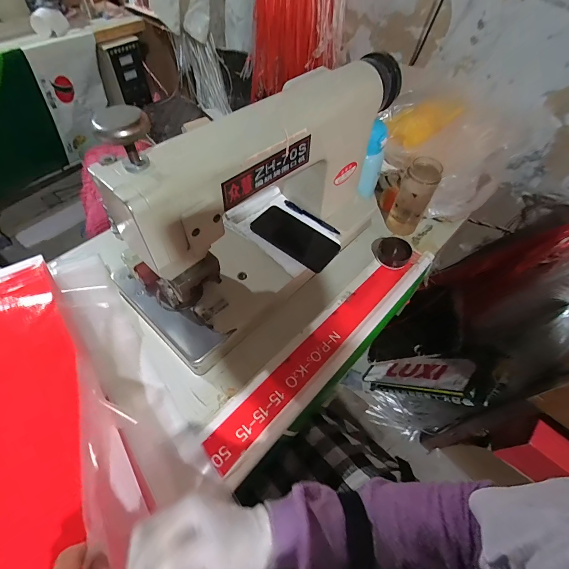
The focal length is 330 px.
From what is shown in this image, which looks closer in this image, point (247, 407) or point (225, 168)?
point (225, 168)

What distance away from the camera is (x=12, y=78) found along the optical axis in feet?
3.731

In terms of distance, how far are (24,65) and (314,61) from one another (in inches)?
39.89

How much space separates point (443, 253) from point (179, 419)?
3.240 ft

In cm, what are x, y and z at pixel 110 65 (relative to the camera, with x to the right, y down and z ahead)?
(-69.3, -87.3, 129.9)

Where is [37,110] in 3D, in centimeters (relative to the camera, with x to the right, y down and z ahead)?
(-95.1, -66.8, 125.5)

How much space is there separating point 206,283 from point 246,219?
0.159 metres

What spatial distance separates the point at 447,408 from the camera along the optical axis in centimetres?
92.0

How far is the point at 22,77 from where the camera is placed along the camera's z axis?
1.154 meters

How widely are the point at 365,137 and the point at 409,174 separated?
110mm

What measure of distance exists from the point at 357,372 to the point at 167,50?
169.6 cm

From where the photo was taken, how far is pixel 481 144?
2.287 ft

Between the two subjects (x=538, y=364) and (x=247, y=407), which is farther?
(x=538, y=364)

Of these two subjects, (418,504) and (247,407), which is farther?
(247,407)

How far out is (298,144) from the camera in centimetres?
44.6

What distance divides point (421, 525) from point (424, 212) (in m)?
0.549

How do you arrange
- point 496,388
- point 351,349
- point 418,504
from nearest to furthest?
point 418,504 < point 351,349 < point 496,388

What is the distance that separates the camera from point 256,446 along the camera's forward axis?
1.492 ft

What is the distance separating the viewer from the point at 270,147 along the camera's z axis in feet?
1.334

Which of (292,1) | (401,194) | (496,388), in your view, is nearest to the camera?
(401,194)

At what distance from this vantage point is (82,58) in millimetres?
1236

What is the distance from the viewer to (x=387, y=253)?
0.657 meters

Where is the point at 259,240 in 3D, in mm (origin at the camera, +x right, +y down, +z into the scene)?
(-46, -82, 600)
